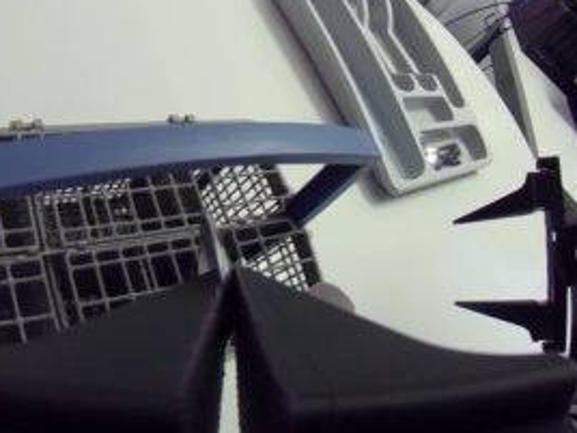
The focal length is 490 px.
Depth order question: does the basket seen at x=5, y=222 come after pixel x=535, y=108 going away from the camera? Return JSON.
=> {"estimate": false}
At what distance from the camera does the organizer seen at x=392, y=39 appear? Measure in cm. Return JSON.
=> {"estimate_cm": 74}
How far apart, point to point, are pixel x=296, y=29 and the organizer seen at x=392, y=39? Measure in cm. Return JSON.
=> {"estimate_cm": 20}
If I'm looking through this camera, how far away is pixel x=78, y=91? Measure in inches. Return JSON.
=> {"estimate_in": 16}
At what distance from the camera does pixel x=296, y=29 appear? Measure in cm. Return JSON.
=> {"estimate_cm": 63}
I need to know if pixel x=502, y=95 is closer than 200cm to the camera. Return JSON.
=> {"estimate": true}
